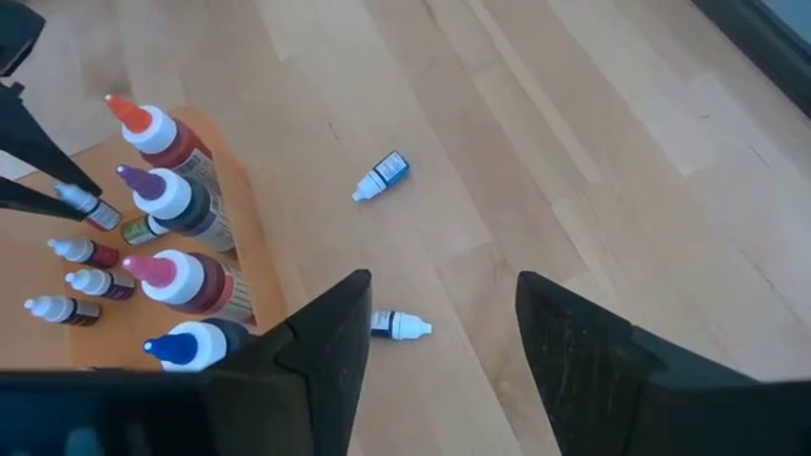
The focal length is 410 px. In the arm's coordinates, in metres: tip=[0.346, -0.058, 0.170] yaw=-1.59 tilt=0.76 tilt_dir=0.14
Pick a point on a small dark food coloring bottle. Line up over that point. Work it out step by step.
Small dark food coloring bottle: pixel (60, 309)
Where the gripper would land: (462, 358)
Error right in the picture ≈ -0.277 m
Error up in the picture ≈ 0.031 m
Picture right, in the arm's axes = (cos(yaw), sin(yaw)) = (cos(-1.59), sin(-1.59)) = (-0.019, -1.000)
Picture up, in the arm's axes = (-sin(yaw), cos(yaw)) = (1.000, -0.019)
Move = error right × picture right + error up × picture up = -0.277 × (-0.019, -1.000) + 0.031 × (1.000, -0.019) = (0.036, 0.276) m
Target = tip + move = (0.346, -0.058) + (0.036, 0.276) = (0.382, 0.218) m
Distance to move = √(0.036² + 0.276²) = 0.278 m
Lined up before moving (within 0.02 m)? 0.278 ≥ 0.02, so no
